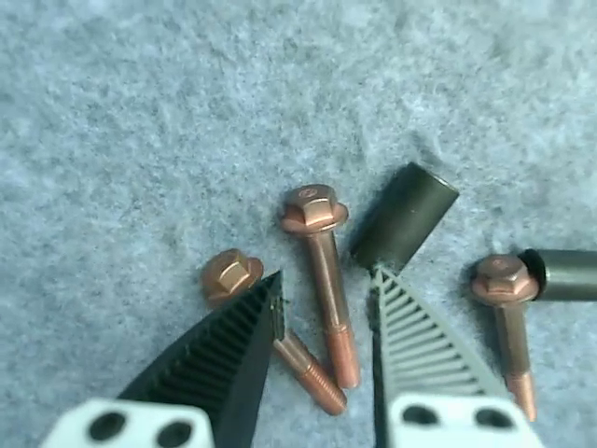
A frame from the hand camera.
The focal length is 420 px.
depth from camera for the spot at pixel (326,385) about 0.146 m
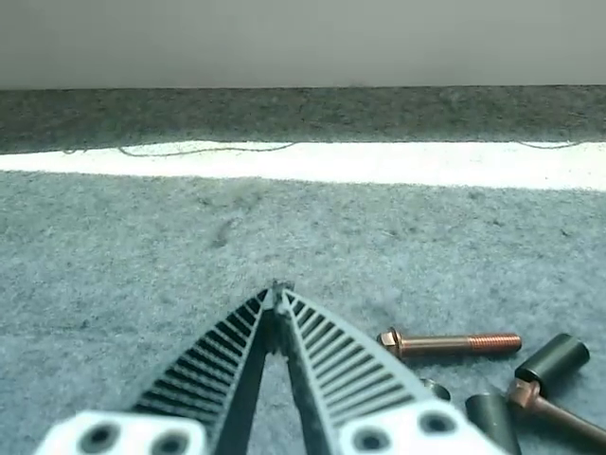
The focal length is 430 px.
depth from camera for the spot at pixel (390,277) about 0.265 m
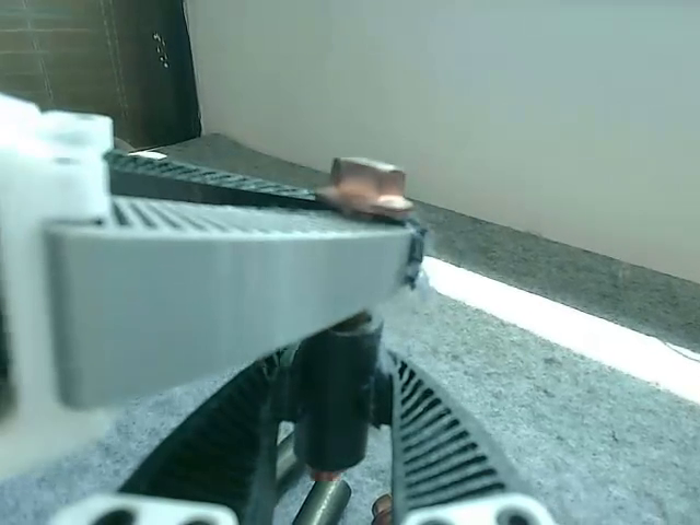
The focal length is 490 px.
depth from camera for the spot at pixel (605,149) about 0.424 m
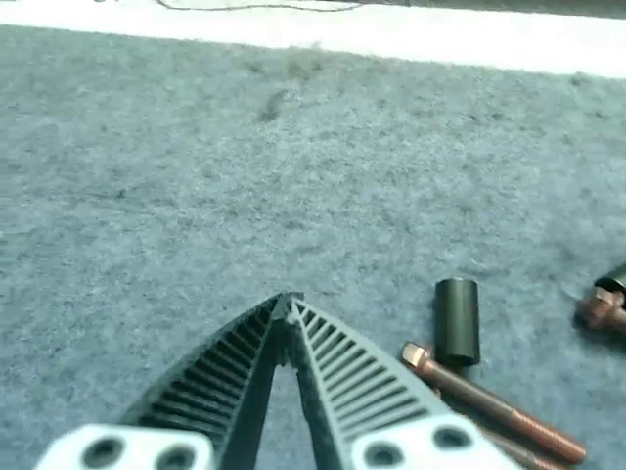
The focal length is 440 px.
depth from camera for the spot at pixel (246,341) about 0.109 m
